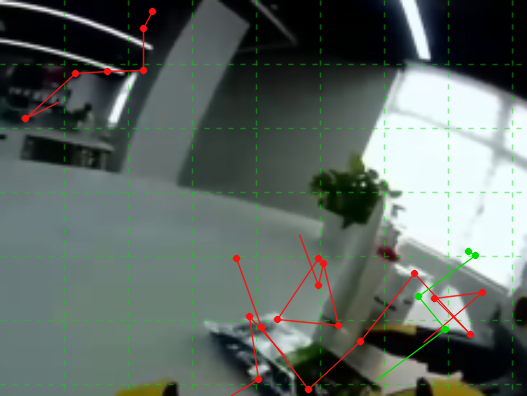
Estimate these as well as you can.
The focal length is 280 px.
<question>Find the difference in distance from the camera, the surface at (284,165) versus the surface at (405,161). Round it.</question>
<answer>The surface at (284,165) sits 2 feet further back.</answer>
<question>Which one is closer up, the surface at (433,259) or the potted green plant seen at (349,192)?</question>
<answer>The potted green plant seen at (349,192) is closer to the camera.</answer>
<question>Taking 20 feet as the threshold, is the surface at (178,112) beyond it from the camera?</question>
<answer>no</answer>
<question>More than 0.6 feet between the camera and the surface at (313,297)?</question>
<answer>yes</answer>
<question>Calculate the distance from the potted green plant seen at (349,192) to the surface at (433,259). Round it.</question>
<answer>The distance is about 5 feet.</answer>
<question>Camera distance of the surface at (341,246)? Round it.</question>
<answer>It's 3 feet away.</answer>
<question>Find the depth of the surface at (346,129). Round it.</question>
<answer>9 feet.</answer>
